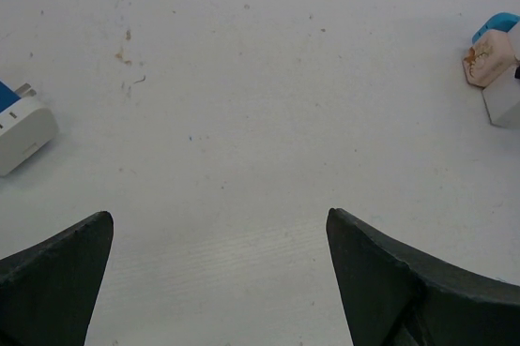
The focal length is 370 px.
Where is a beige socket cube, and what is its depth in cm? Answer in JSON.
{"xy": [490, 57], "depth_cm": 45.8}
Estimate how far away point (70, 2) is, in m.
0.44
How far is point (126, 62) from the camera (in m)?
0.41
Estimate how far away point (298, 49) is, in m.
0.47
